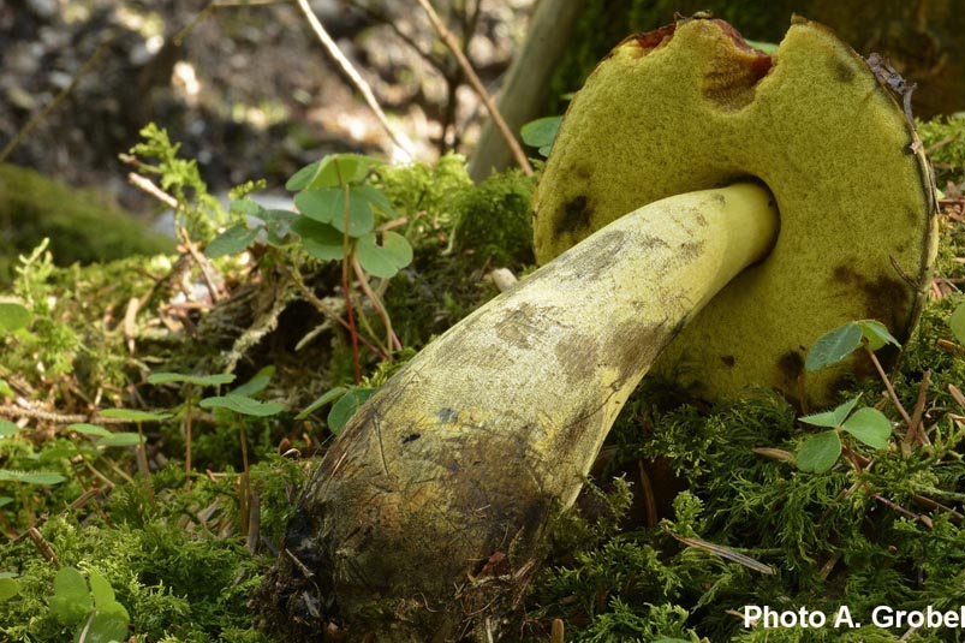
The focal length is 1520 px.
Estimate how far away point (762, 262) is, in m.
0.382
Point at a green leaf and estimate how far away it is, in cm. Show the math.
Position in the image: (332, 172)
Edge pixels: (286, 183), (380, 160)
Apparent size = sqrt((380 - 286)^2 + (183 - 160)^2) = 97 px
Real size: about 2.6 cm
Depth = focal length * real size / apparent size = 1520 * 2.6 / 97 = 40.7 cm
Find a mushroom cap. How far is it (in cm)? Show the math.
Position in the image: (775, 143)
Edge pixels: (602, 64), (912, 320)
Apparent size = sqrt((912 - 602)^2 + (320 - 64)^2) = 402 px
Real size: about 9.7 cm
Depth = focal length * real size / apparent size = 1520 * 9.7 / 402 = 36.7 cm
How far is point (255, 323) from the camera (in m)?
0.471
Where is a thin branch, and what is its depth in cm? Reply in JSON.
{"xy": [335, 49], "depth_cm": 54.4}
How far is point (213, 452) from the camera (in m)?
0.436
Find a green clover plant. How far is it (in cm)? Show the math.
Position in the image: (333, 233)
Edge pixels: (287, 188), (400, 346)
Apparent size = sqrt((400 - 287)^2 + (346 - 188)^2) = 194 px
Real size: about 5.3 cm
Depth = focal length * real size / apparent size = 1520 * 5.3 / 194 = 41.5 cm
